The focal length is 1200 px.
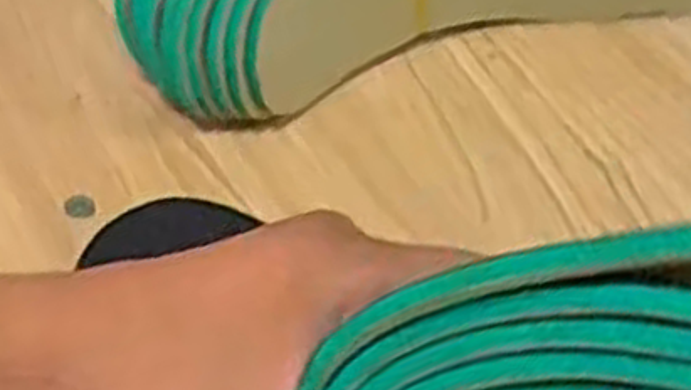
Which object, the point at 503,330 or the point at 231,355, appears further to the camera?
the point at 231,355

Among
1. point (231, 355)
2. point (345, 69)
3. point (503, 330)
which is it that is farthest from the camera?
point (345, 69)

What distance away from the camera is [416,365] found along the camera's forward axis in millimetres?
231

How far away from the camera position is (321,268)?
10.17 inches

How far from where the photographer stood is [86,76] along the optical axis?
1.490 feet

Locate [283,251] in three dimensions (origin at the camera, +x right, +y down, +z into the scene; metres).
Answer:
(-0.014, 0.012, 0.263)

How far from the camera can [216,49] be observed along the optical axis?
0.42 m

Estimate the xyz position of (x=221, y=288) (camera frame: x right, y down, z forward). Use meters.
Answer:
(-0.027, 0.020, 0.260)

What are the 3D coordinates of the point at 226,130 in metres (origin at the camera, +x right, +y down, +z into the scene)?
(-0.044, -0.024, 0.445)

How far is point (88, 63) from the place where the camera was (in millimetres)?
455

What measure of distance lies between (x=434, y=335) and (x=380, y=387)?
20 mm

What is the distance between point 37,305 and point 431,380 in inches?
3.65

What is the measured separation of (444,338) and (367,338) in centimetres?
1.6

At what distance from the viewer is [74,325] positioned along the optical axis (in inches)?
10.34

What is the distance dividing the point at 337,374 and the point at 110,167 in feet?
0.69

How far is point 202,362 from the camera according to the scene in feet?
0.83

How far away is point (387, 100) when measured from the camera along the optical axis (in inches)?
18.86

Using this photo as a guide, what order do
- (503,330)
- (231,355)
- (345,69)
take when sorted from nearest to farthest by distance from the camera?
(503,330) < (231,355) < (345,69)

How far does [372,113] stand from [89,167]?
4.56 inches

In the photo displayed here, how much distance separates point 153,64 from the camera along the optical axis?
1.380 ft

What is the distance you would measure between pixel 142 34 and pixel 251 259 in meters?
0.17

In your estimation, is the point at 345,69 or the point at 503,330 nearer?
the point at 503,330
